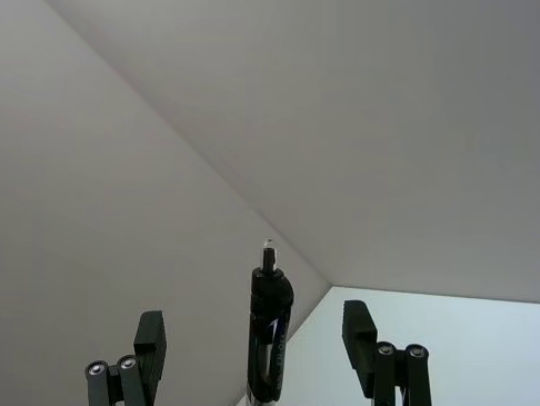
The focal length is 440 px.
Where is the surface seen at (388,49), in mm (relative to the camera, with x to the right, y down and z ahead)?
(94, -122, 352)

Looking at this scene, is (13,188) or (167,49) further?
(13,188)

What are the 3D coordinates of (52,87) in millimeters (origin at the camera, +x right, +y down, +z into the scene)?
(-359, -191, 694)

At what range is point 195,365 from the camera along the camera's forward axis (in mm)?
766

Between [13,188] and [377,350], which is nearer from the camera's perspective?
[377,350]

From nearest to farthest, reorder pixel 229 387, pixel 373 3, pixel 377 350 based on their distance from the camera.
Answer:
pixel 377 350 < pixel 373 3 < pixel 229 387

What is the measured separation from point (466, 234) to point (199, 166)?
467mm

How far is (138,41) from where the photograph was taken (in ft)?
1.969

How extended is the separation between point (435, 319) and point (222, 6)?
458 mm

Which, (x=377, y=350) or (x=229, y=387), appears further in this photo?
(x=229, y=387)

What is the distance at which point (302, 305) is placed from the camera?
86.5 centimetres

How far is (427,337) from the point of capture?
568 mm

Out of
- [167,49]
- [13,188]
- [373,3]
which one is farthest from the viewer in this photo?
[13,188]

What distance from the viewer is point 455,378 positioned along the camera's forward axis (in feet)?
1.580

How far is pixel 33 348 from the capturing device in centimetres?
66.4

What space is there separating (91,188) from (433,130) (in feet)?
1.794

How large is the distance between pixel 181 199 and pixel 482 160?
51.6 cm

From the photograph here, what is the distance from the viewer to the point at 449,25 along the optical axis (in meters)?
0.303

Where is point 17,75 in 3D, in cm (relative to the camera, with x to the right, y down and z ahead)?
(-40.9, -20.7, 67.3)

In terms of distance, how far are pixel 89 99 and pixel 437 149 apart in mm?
567

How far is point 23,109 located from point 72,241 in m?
0.228

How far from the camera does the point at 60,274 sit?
26.98 inches

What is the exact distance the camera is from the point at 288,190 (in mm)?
665
